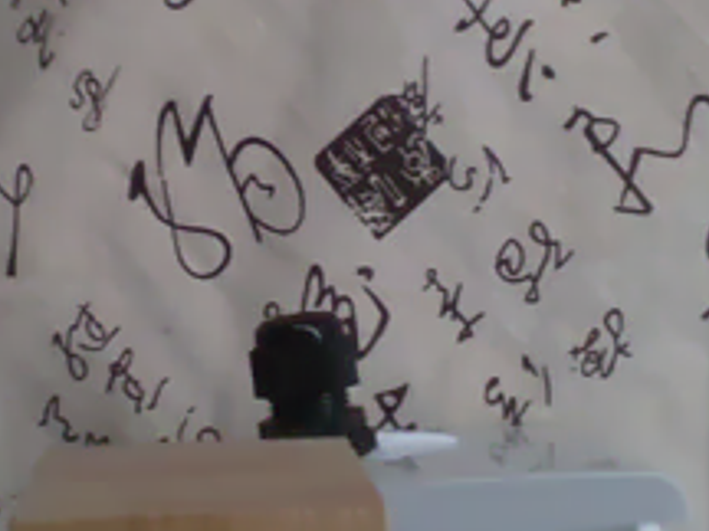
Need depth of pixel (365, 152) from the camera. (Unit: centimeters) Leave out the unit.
41.0
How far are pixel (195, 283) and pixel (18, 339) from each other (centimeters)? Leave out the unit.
5.1
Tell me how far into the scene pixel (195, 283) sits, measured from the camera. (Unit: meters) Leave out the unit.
0.408
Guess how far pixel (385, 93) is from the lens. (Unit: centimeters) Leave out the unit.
41.0
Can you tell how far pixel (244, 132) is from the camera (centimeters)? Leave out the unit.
40.7
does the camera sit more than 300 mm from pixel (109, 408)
yes
